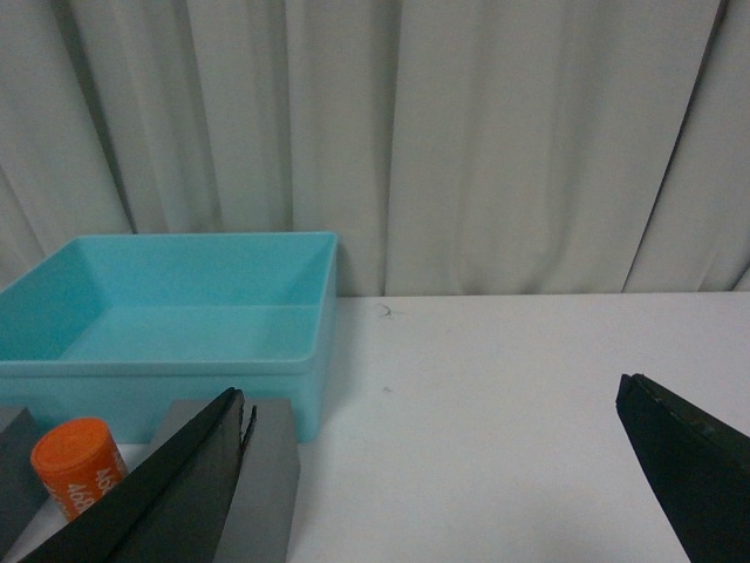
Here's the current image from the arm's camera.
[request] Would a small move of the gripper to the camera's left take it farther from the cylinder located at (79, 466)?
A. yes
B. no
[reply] B. no
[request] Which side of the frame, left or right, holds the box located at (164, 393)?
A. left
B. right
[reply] A. left
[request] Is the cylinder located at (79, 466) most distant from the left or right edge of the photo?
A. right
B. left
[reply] A. right
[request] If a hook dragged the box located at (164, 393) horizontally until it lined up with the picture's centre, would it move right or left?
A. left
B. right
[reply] B. right
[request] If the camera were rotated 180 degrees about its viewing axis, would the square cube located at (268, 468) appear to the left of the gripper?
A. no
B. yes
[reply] A. no
